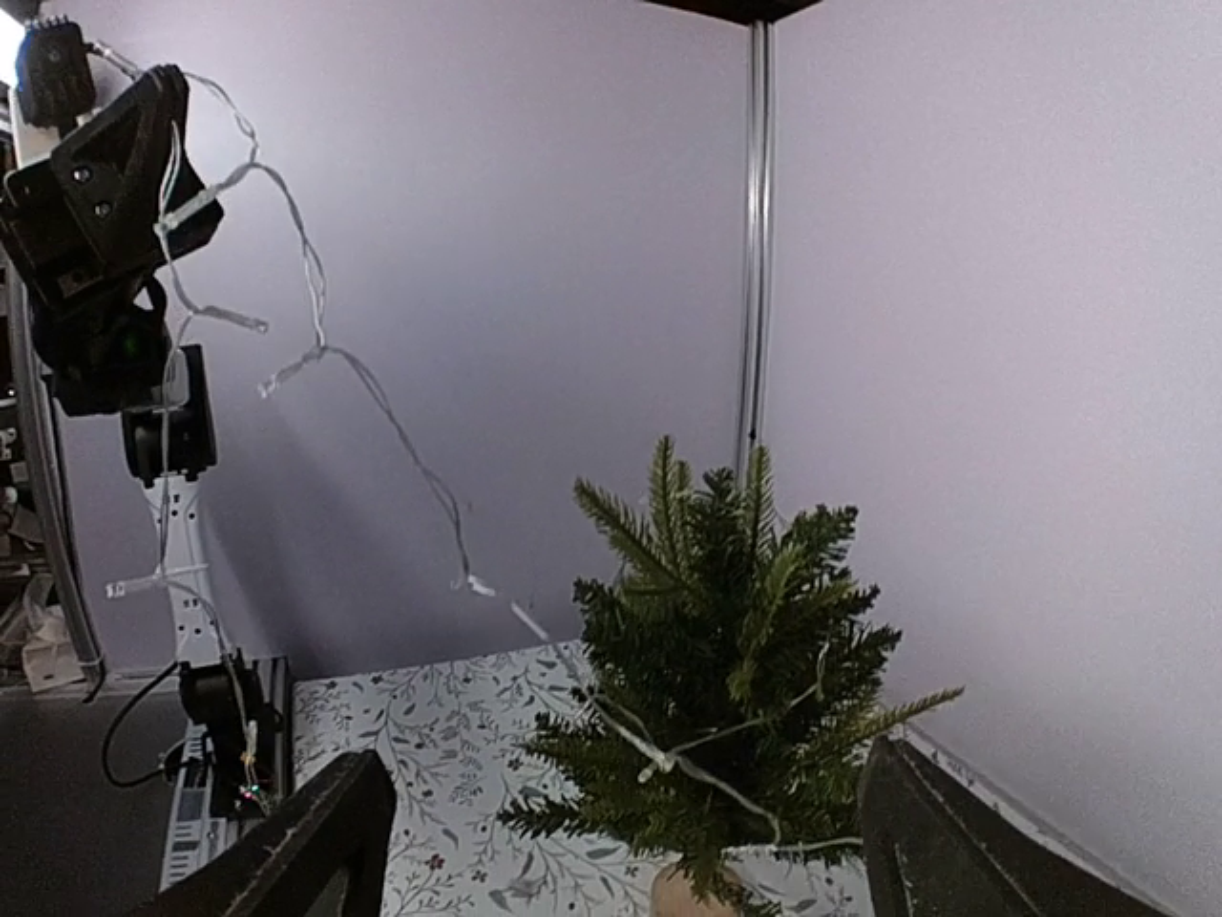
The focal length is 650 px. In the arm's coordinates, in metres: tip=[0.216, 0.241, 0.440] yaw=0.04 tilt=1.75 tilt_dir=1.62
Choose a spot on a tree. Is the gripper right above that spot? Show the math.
Tree: at (715, 568)
Where the gripper would land: below the picture
Error right in the picture ≈ 0.057 m
Error up in the picture ≈ 0.259 m
Picture right, in the arm's axes = (cos(yaw), sin(yaw)) = (cos(0.04), sin(0.04)) = (0.999, 0.040)
Picture up, in the arm's axes = (-sin(yaw), cos(yaw)) = (-0.040, 0.999)
Move = error right × picture right + error up × picture up = 0.057 × (0.999, 0.040) + 0.259 × (-0.040, 0.999) = (0.047, 0.261) m
Target = tip + move = (0.216, 0.241) + (0.047, 0.261) = (0.263, 0.502) m
Length of the move = √(0.047² + 0.261²) = 0.265 m
Lined up (within 0.02 m)? 0.265 ≥ 0.02, so no
